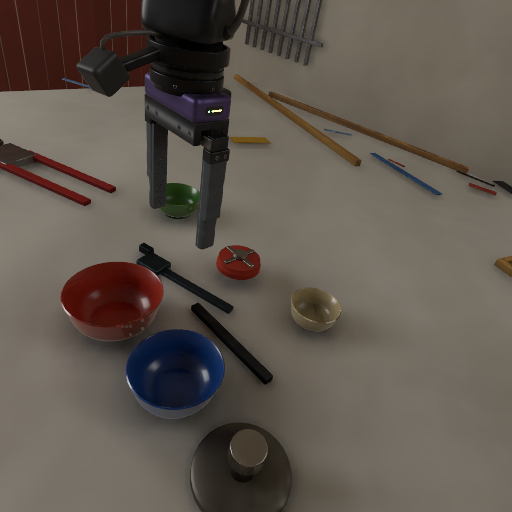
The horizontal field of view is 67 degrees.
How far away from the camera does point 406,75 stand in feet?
5.011

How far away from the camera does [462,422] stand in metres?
0.491

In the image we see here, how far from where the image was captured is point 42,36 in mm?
1882

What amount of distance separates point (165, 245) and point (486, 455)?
1.812 feet

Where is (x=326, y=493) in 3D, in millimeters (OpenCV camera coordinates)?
(72, 242, 395)

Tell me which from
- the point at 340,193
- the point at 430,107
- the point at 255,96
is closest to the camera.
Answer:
the point at 340,193

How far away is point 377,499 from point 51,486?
1.049ft

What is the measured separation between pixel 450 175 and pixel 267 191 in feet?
2.213

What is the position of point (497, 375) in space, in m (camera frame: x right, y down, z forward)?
(0.354, 0.175, 0.567)

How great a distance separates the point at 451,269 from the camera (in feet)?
2.560

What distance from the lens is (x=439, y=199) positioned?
106.0 cm

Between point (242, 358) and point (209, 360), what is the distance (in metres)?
0.052

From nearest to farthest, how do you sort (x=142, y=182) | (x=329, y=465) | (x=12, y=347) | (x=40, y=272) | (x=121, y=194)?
(x=329, y=465), (x=12, y=347), (x=40, y=272), (x=121, y=194), (x=142, y=182)

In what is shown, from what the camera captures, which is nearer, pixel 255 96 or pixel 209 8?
pixel 209 8

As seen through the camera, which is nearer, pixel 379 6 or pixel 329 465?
pixel 329 465

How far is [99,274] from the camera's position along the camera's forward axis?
1.765ft

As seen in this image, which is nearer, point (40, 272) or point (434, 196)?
point (40, 272)

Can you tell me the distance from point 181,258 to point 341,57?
1449mm

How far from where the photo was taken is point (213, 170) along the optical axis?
34.5 cm

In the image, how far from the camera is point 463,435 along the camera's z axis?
0.476 metres

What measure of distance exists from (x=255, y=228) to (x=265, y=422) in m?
0.417

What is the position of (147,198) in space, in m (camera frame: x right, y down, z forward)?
(-0.226, -0.120, 0.805)

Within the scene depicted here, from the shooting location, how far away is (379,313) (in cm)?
63.4
